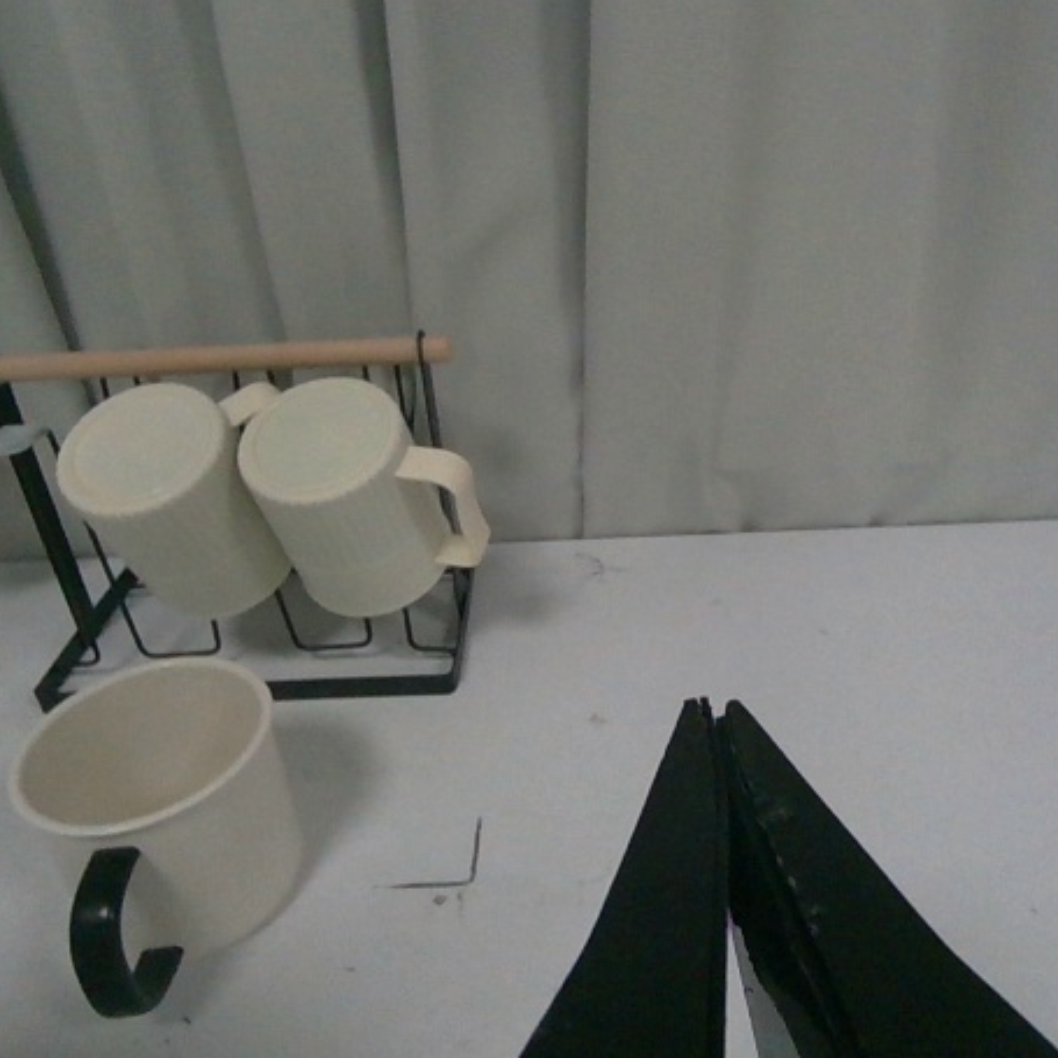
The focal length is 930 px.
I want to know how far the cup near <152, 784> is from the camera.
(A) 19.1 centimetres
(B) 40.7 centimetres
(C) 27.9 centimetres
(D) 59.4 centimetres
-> B
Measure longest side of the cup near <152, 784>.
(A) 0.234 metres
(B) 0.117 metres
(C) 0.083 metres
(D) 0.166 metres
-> B
